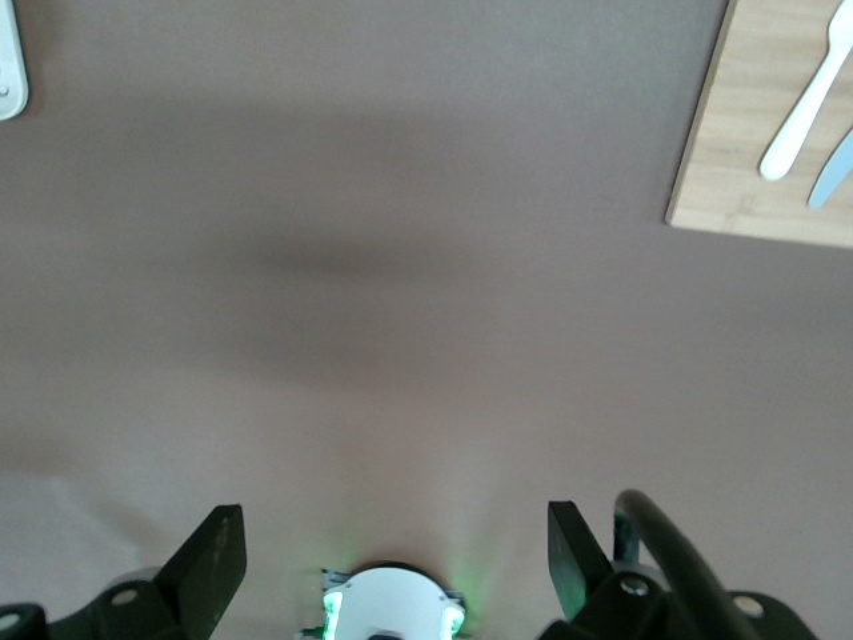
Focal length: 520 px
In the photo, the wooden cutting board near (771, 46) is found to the right of the gripper.
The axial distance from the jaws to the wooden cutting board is 24.4 centimetres.
